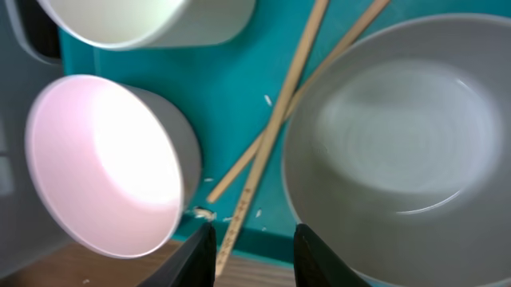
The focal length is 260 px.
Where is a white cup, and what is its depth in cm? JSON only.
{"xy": [114, 24], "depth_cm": 11.0}
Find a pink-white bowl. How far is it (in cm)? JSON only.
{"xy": [114, 154], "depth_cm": 20.8}
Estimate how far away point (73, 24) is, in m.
0.10
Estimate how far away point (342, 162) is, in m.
0.16
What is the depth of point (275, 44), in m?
0.16
